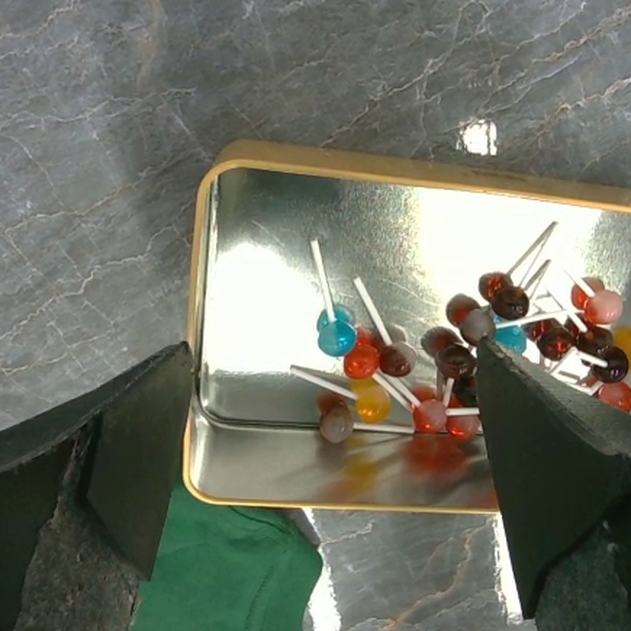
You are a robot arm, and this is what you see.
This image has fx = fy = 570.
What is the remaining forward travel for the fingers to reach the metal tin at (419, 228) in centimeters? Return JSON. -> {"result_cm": 7.3}
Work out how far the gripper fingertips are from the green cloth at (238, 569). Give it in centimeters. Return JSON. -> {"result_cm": 13.5}
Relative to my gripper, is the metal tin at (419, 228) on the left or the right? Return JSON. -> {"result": "right"}
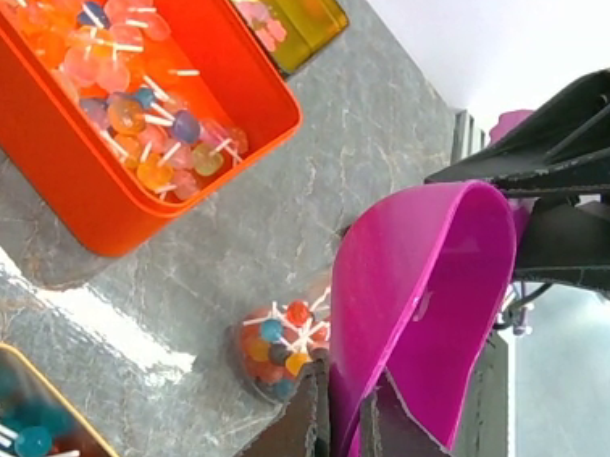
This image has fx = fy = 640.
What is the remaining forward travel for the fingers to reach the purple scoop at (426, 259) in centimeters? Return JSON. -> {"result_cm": 1.6}
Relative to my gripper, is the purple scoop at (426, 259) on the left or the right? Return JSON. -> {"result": "right"}
